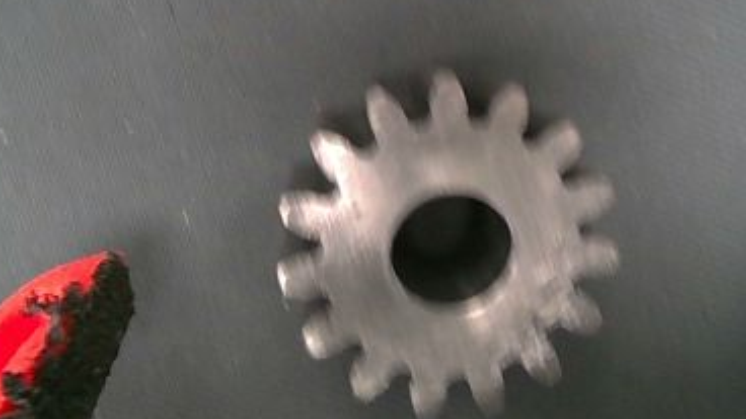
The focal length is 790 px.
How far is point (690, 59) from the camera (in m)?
0.122
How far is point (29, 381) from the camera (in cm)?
7.3
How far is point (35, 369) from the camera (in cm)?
7.4
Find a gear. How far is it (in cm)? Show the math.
Position in the image: (479, 324)
Opposite edges: (431, 88), (458, 379)
Apparent size = √((458 − 431)² + (379 − 88)²) = 292 px
Real size ≈ 3.9 cm
Distance = focal length × real size / apparent size = 790 × 3.9 / 292 = 10.6 cm
